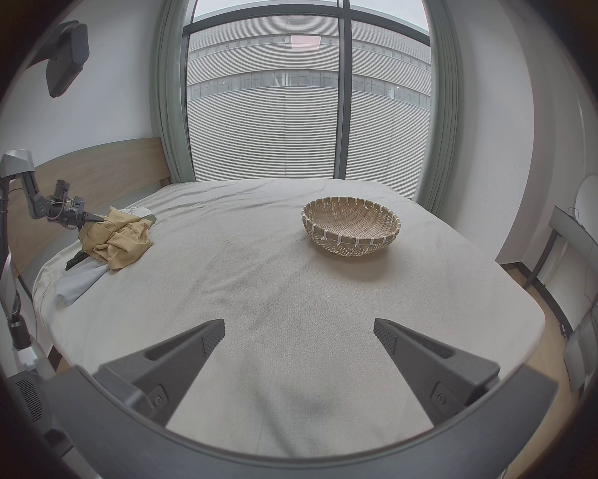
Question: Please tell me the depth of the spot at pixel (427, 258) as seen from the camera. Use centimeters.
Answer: Approximately 38.9 cm.

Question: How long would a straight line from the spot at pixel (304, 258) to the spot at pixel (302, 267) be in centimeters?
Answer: Approximately 3.3 cm.

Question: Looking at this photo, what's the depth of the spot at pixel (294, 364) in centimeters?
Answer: Approximately 18.6 cm.

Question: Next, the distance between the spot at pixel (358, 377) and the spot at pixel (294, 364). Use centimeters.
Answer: Approximately 8.8 cm.

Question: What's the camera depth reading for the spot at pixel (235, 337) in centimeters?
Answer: Approximately 21.7 cm.

